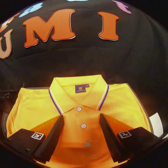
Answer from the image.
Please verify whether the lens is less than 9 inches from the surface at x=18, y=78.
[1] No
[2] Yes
[1] No
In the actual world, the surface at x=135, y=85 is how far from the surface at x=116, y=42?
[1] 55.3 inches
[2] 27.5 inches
[2] 27.5 inches
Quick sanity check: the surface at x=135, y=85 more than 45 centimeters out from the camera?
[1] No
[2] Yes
[2] Yes
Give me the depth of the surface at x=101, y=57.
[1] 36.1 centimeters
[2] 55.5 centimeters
[2] 55.5 centimeters
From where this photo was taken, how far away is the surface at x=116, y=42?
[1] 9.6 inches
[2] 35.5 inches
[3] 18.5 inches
[3] 18.5 inches
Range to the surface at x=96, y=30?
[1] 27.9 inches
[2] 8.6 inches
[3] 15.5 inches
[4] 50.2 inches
[3] 15.5 inches
